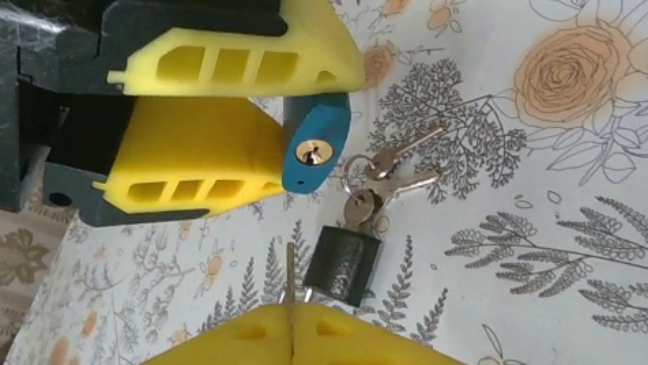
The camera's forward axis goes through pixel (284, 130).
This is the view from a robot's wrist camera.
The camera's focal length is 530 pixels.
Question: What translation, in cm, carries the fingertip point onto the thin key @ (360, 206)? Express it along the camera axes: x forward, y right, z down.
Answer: [13.8, 3.2, -0.3]

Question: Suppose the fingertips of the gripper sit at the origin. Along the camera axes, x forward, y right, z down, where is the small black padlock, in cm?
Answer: [12.3, 2.3, 1.5]

